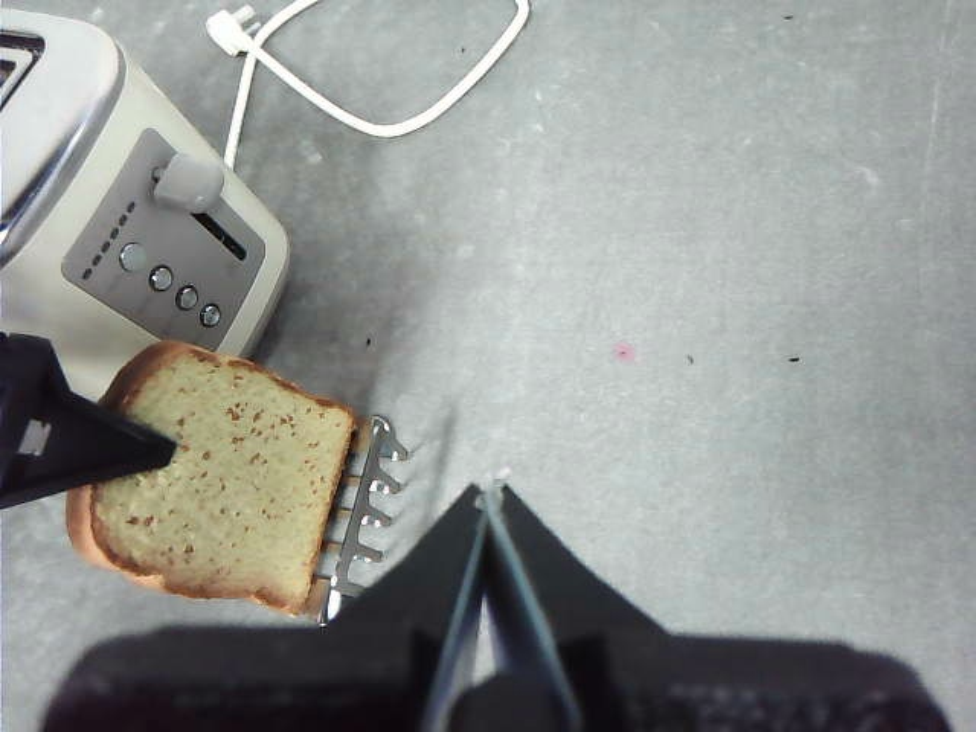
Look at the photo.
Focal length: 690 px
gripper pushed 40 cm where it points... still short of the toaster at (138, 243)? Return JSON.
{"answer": false}
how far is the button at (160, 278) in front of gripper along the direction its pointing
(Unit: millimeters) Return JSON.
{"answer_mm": 221}
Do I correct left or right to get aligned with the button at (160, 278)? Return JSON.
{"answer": "left"}
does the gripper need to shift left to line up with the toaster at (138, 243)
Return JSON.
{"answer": true}
